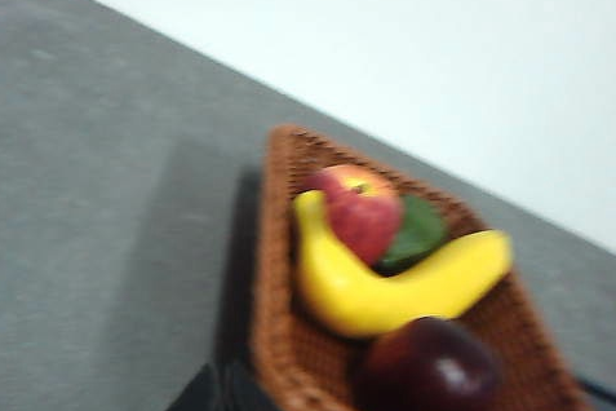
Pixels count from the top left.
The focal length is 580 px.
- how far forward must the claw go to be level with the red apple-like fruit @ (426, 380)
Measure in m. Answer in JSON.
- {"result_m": 0.136}
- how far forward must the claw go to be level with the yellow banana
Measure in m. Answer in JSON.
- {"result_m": 0.187}
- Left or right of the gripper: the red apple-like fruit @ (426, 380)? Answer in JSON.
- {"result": "right"}
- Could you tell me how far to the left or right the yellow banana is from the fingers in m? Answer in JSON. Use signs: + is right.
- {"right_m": 0.074}
